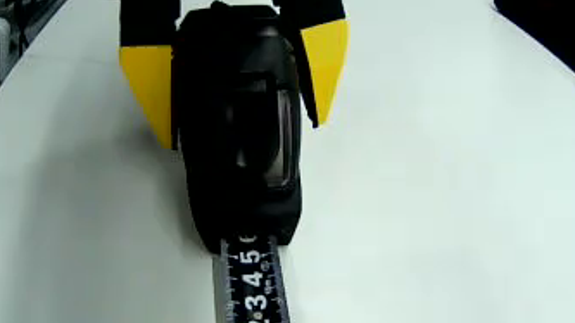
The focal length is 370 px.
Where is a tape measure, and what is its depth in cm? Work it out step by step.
Location: (258, 316)
Endpoints: (225, 315), (285, 307)
Apparent size = √((285 - 225)² + (315 - 307)²) = 61 px
Physical size ≈ 2.2 cm
Depth = focal length · physical size / apparent size = 370 · 2.2 / 61 = 13.3 cm
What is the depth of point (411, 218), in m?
0.166
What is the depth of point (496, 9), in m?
0.379
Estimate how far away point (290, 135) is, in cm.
12.5
